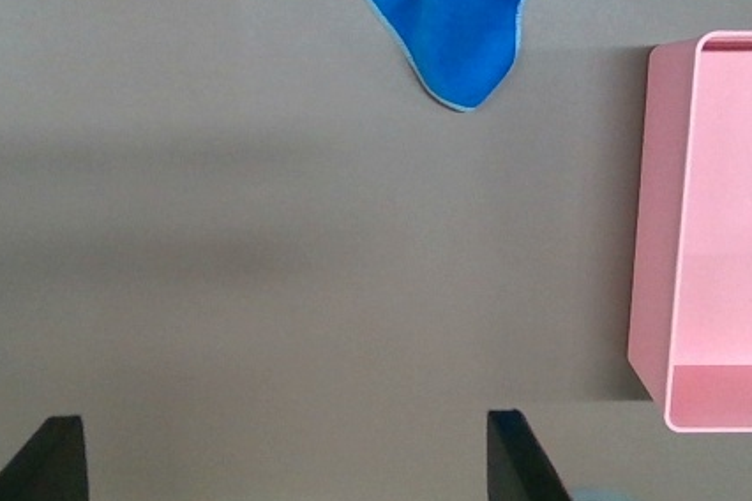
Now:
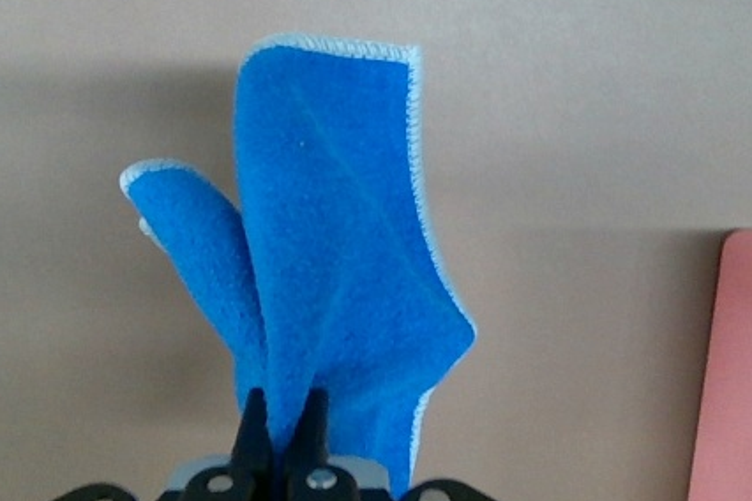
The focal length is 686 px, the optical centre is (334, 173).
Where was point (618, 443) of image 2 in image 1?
[585, 209]
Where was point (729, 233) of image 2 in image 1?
[652, 48]
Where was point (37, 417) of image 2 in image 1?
[166, 204]
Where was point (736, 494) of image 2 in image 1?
[662, 218]
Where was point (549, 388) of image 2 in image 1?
[533, 168]
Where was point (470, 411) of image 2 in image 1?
[476, 188]
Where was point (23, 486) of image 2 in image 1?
[156, 257]
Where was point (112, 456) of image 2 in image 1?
[219, 231]
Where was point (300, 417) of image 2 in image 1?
on the gripper
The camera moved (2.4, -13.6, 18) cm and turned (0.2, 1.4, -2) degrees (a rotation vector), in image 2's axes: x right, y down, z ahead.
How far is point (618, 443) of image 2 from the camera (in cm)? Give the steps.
Same point in image 1: (585, 209)
Lens distortion: small
Without the rotation = (585, 209) rotated by (-0.2, -1.4, 2) degrees = (565, 219)
Disparity in y = 219 - 443 = -224 px
Pixels from centre = 219 - 173 = 46 px
Depth = (focal length * move down - pixels from centre * move ahead) / disparity = (686 * (-13.6) - 46 * 18) / (-224) = (-9329.6 - 828) / (-224) = -10157.6 / (-224) = 45.3 cm
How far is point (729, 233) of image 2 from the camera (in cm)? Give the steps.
Same point in image 1: (652, 48)
Lens distortion: small
Without the rotation = (652, 48) rotated by (-0.2, -1.4, 2) degrees = (636, 63)
Disparity in y = 63 - 233 = -170 px
Pixels from centre = 63 - 173 = -110 px
Depth = (focal length * move down - pixels from centre * move ahead) / disparity = (686 * (-13.6) - (-110) * 18) / (-170) = (-9329.6 - (-1980)) / (-170) = -7349.6 / (-170) = 43.2 cm
